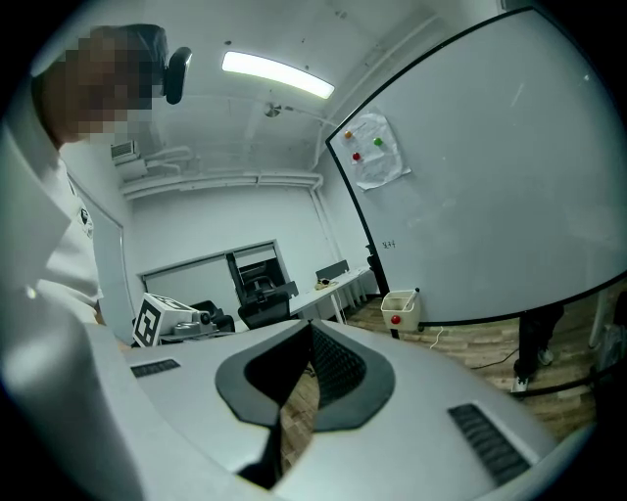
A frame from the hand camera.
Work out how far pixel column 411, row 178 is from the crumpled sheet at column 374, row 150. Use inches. ~7.0 inches
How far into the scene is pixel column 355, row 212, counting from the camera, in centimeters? ~271.5 centimeters
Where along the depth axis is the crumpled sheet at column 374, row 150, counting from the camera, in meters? ~0.465 meters
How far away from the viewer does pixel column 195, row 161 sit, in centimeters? ~161.4 centimeters
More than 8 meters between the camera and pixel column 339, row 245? No
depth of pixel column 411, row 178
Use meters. ~0.403 meters
